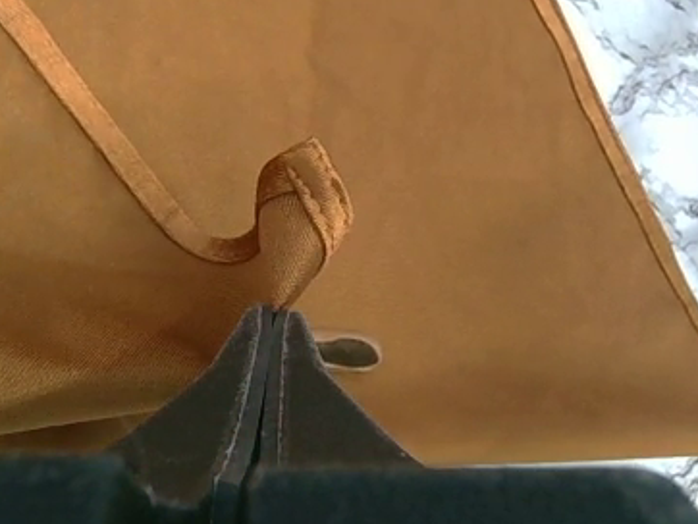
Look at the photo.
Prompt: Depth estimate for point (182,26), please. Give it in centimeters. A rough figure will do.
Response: 19 centimeters.

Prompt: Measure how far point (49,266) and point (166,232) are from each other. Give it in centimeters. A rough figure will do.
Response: 3 centimeters.

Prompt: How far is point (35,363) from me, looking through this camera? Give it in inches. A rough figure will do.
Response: 6 inches.

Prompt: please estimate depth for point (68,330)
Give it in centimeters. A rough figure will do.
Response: 16 centimeters.

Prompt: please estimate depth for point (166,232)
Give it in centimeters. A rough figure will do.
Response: 18 centimeters.

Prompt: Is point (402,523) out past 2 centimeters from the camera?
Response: Yes.

